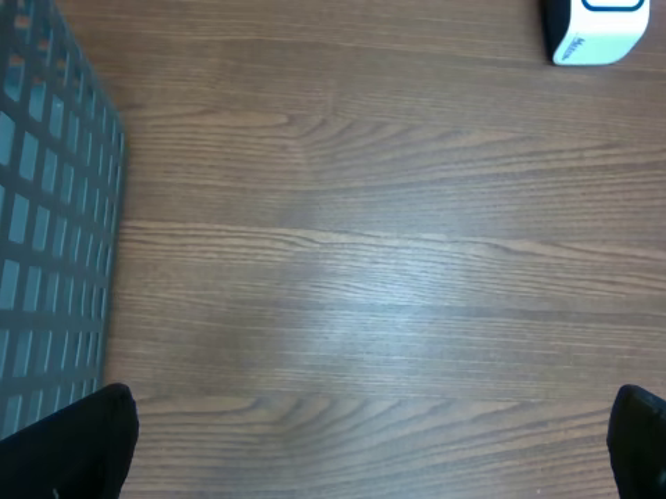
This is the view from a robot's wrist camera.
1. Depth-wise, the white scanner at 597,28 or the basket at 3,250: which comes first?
basket
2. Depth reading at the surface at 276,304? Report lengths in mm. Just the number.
437
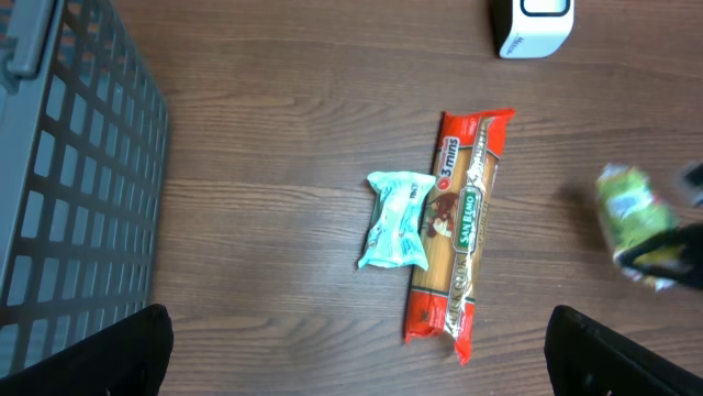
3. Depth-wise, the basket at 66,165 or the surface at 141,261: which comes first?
basket at 66,165
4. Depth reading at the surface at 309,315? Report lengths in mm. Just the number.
427
